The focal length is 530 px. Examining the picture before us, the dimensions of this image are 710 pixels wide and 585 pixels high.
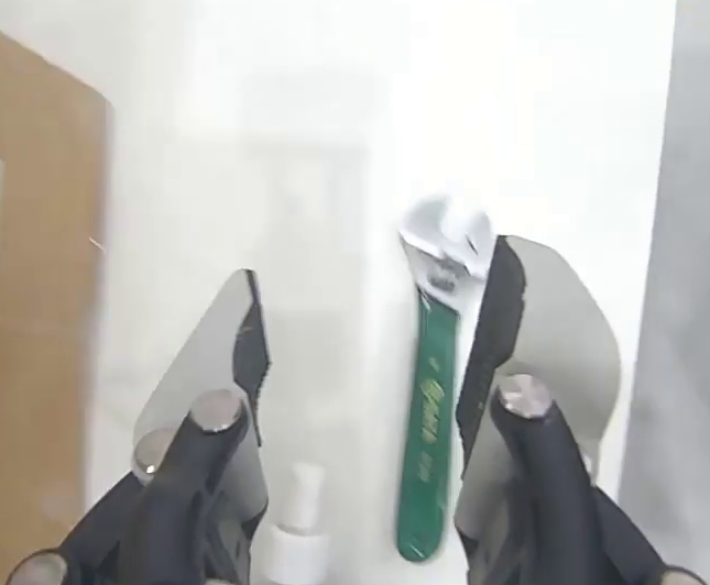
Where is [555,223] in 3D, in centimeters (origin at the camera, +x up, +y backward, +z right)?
(2.8, -21.2, 8.1)

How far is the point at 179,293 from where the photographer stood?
25.9 centimetres

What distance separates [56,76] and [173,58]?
0.06m

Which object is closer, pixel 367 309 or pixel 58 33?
pixel 367 309

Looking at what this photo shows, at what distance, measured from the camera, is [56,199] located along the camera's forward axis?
9.66 inches

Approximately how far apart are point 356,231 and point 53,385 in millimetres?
159

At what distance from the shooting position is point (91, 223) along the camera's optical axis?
26.7cm

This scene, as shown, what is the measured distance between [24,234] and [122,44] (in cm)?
11.9

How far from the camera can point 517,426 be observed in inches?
3.19

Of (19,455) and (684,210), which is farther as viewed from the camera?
(684,210)

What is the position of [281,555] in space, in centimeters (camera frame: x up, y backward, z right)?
(-11.9, -24.0, -3.4)

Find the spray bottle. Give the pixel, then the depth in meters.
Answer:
(297, 538), 0.237 meters

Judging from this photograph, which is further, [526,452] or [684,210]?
[684,210]

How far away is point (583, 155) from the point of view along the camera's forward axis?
211 mm

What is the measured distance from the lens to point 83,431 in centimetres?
27.0

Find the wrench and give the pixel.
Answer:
[432,404]

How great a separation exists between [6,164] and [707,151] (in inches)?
33.99

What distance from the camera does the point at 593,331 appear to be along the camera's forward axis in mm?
95

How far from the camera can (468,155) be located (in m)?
0.22
